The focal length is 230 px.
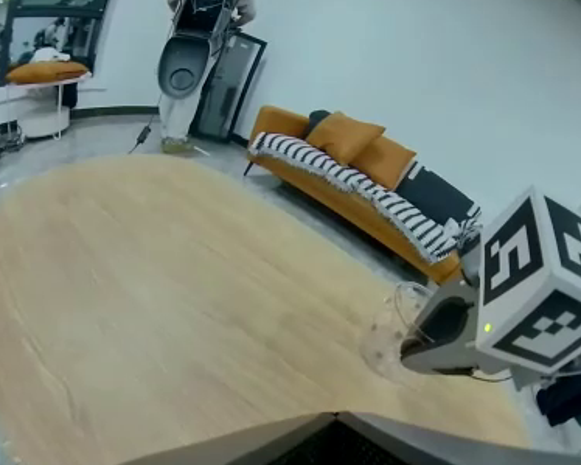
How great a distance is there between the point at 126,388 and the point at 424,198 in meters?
1.81

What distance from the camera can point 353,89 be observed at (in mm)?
1740

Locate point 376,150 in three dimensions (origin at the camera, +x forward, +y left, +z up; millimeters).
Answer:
(1561, -572, 586)

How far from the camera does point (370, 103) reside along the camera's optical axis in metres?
1.70

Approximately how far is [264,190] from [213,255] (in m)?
1.43

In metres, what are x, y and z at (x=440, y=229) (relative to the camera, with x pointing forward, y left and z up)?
(1.248, -0.887, 0.054)

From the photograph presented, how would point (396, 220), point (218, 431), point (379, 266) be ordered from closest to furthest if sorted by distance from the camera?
point (218, 431) < point (396, 220) < point (379, 266)

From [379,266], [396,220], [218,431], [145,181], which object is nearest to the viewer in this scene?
[218,431]

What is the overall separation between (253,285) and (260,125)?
1509 mm

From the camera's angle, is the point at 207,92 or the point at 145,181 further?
the point at 207,92

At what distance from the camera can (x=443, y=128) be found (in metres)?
1.46

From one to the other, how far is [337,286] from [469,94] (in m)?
1.83

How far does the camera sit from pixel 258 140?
1559 mm

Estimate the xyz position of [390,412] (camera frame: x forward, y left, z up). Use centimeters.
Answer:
(18.6, -10.4, -19.0)

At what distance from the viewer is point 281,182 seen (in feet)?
6.36

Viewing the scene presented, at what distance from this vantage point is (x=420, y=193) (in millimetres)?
1559

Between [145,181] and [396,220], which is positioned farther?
[396,220]

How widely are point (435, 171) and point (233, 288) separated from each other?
178.9cm

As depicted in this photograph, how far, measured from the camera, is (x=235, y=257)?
320 mm

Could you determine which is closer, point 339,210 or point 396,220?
point 396,220

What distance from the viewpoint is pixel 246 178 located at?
1794 millimetres

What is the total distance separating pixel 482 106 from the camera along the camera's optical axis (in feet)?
4.16

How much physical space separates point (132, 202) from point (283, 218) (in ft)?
0.85
